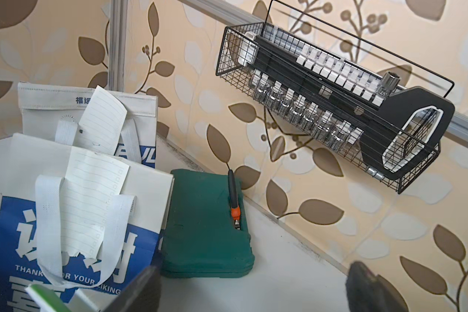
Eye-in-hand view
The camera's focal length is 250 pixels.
How far should the hand move laterally to line up with the white receipt at [101, 123]?

It's 9.8 in left.

After going 5 in forward, am I still short of the white receipt at [101, 123]?

yes

